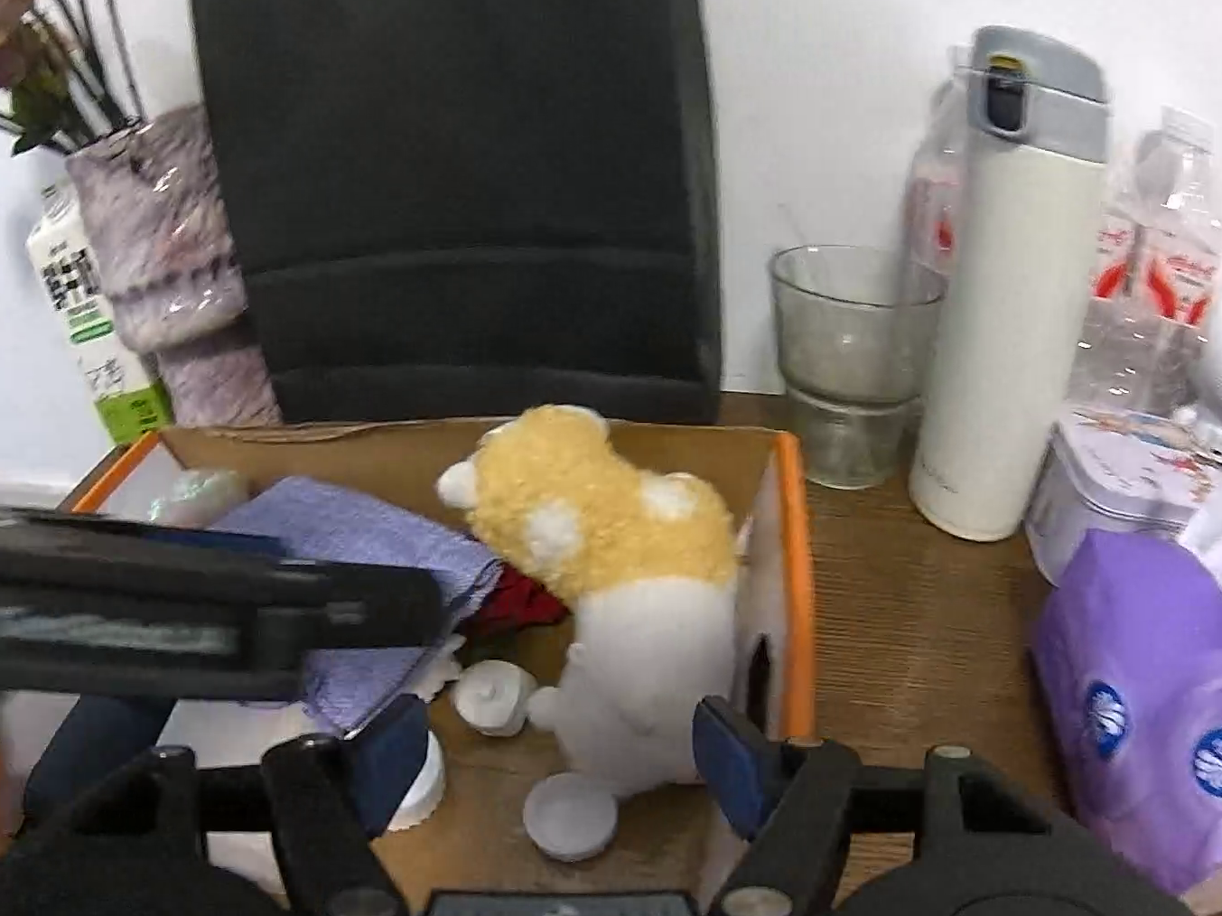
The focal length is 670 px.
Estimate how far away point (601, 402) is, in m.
0.32
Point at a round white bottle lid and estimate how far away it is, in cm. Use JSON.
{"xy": [571, 817], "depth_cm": 20.2}
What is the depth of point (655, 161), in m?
0.23
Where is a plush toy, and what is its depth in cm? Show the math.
Location: (616, 567)
Edges: (559, 405), (658, 787)
Size in pixels = √((658 − 559)² + (787 − 405)²) = 395 px
Physical size ≈ 12.8 cm
Depth = focal length × physical size ÷ size in pixels = 670 × 12.8 ÷ 395 = 21.7 cm
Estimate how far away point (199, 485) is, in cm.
29.2
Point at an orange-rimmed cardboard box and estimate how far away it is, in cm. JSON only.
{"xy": [797, 549], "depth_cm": 19.5}
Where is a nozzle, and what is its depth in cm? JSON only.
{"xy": [494, 698], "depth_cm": 23.9}
